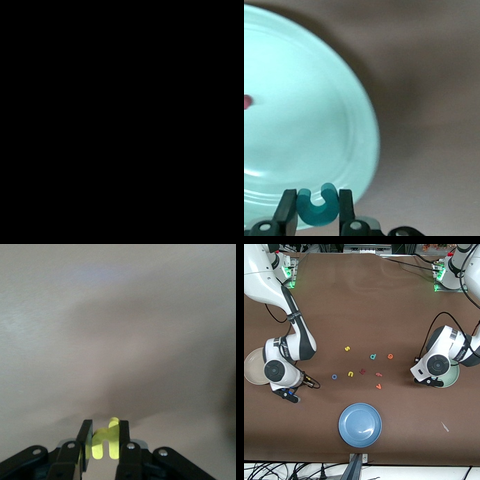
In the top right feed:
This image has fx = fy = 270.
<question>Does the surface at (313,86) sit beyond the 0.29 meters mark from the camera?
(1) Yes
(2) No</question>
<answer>2</answer>
